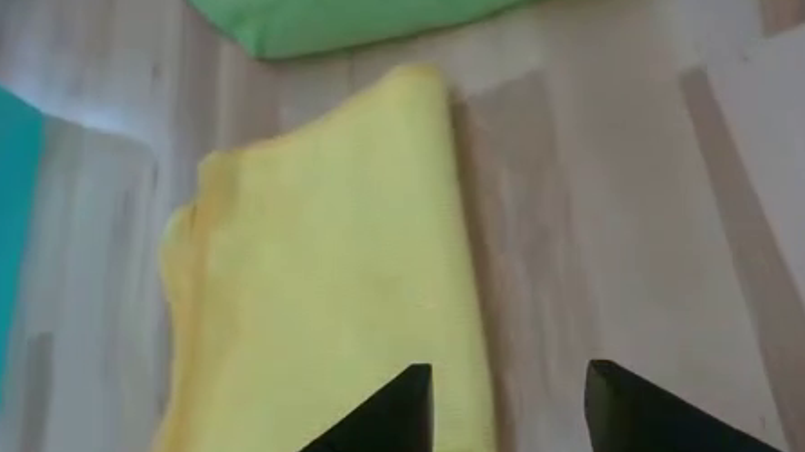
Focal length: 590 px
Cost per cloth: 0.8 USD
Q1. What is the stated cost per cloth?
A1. The stated cost is 0.8 USD per cloth.

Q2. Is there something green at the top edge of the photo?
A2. Yes, a green item is partly visible at the top edge.

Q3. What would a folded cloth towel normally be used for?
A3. Drying or wiping things

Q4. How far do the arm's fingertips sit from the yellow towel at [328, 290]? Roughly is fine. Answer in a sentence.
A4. The Euclidean distance from the gripper fingertips to the yellow towel at [328, 290] is 150 mm.

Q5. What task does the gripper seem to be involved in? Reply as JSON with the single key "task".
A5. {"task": "handling or folding cloth"}

